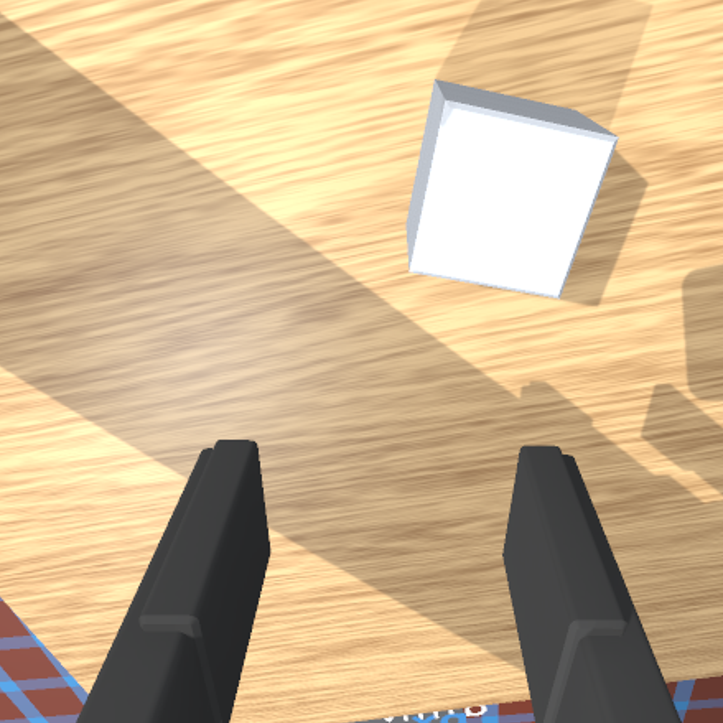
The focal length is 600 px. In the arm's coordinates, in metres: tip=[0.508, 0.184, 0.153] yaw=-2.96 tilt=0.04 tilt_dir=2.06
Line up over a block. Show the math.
Block: pixel (503, 190)
Where the gripper would land: (389, 236)
Offset right in the image: about 0.024 m
Offset up in the image: about 0.023 m
Image right, in the arm's axes = (cos(yaw), sin(yaw)) = (cos(-2.96), sin(-2.96)) = (-0.984, -0.181)
Image up, in the arm's axes = (-sin(yaw), cos(yaw)) = (0.181, -0.984)
Move = offset right * image right + offset up * image up = 0.024 * (-0.984, -0.181) + 0.023 * (0.181, -0.984) = (-0.019, -0.027) m
Goal = tip + move = (0.508, 0.184) + (-0.019, -0.027) = (0.489, 0.157) m
Distance to move = sqrt((-0.019)^2 + (-0.027)^2) = 0.033 m
Already lined up (within 0.02 m)? 0.033 >= 0.02, so no
